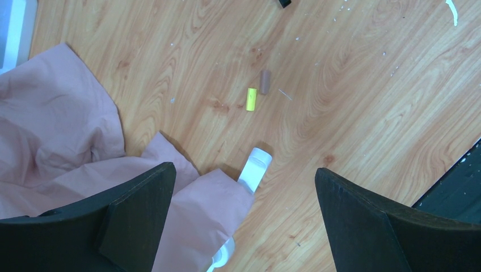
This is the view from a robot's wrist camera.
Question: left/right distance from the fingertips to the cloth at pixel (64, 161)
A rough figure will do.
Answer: 31 cm to the left

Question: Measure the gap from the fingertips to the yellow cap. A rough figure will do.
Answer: approximately 20 cm

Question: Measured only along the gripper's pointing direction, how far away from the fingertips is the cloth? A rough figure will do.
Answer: approximately 15 cm

